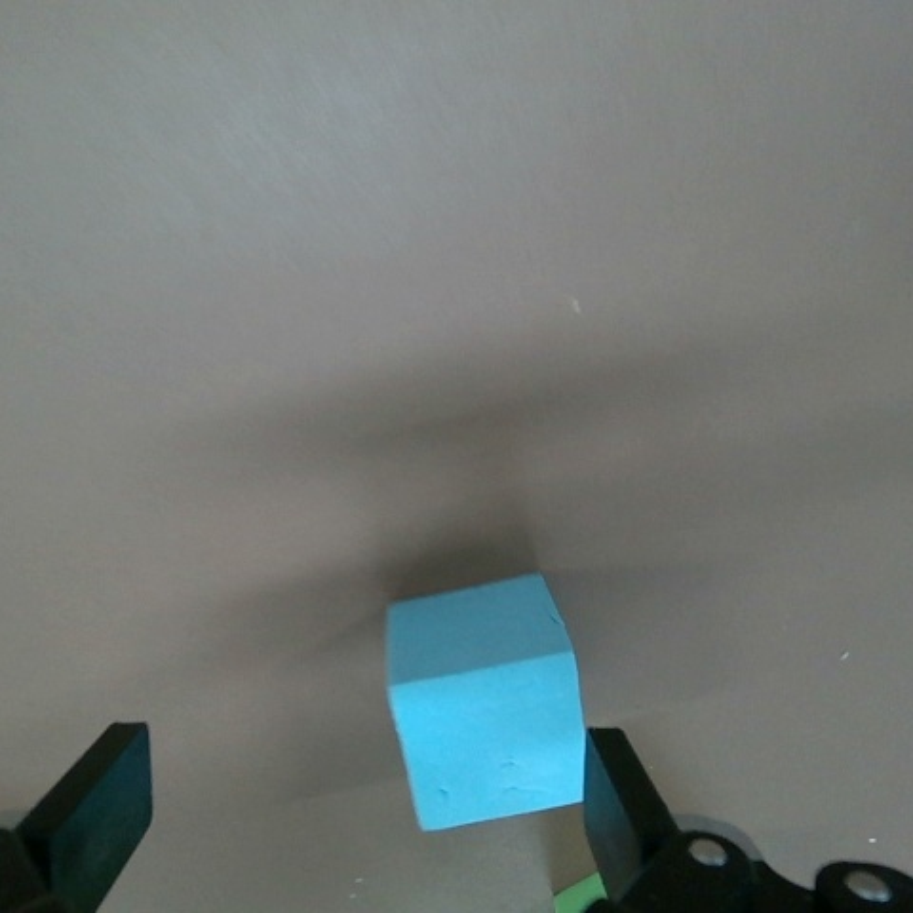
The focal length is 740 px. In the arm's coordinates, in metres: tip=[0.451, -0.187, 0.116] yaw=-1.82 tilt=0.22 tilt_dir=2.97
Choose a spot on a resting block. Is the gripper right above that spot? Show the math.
Resting block: at (484, 683)
Going straight down, the gripper lands at: (384, 529)
Offset right in the picture ≈ 0.034 m
Offset up in the picture ≈ -0.031 m
Picture right, in the arm's axes = (cos(yaw), sin(yaw)) = (cos(-1.82), sin(-1.82)) = (-0.247, -0.969)
Picture up, in the arm's axes = (-sin(yaw), cos(yaw)) = (0.969, -0.247)
Move = offset right * picture right + offset up * picture up = 0.034 * (-0.247, -0.969) + (-0.031) * (0.969, -0.247) = (-0.038, -0.025) m
Target = tip + move = (0.451, -0.187) + (-0.038, -0.025) = (0.413, -0.212) m
Distance to move = sqrt((-0.038)^2 + (-0.025)^2) = 0.045 m
Lined up (within 0.02 m)? 0.045 >= 0.02, so no
